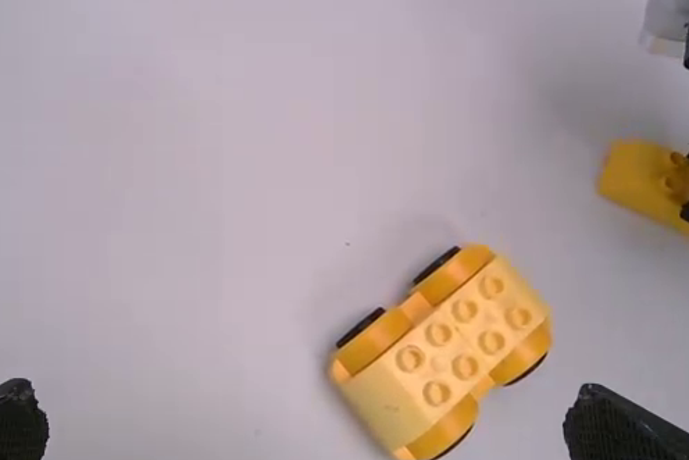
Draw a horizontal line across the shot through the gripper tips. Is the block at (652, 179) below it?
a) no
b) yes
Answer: a)
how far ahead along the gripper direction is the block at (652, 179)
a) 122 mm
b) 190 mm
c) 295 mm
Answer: b)
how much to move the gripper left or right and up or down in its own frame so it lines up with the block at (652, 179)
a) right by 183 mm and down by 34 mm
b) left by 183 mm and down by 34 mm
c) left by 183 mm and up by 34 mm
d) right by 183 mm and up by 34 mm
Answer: a)
